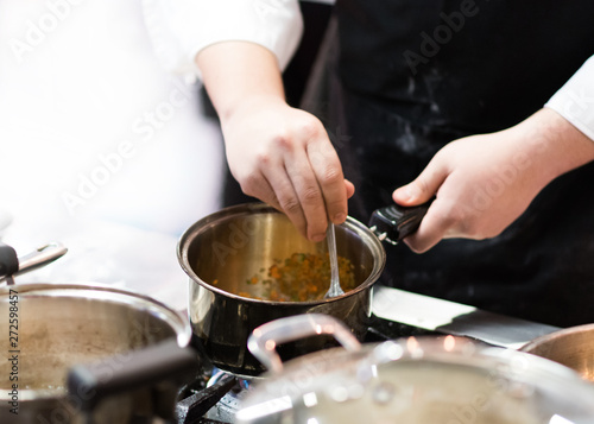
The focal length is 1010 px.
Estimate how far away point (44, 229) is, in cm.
105.3
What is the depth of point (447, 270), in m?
1.137
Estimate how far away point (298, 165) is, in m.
0.865
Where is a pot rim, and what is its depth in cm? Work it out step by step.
Pixel: (270, 209)
Edge pixels: (179, 242), (384, 264)
Apparent span = √((384 − 179)² + (264 − 242)²) = 206 px
True span ≈ 17.7 cm
Depth = focal length × true span ÷ apparent span = 1010 × 17.7 ÷ 206 = 86.8 cm
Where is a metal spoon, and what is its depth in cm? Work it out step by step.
Pixel: (333, 264)
Edge pixels: (330, 222), (335, 296)
Apparent span = √((335 − 330)² + (296 − 222)²) = 74 px
True span ≈ 6.4 cm
Depth = focal length × true span ÷ apparent span = 1010 × 6.4 ÷ 74 = 87.4 cm
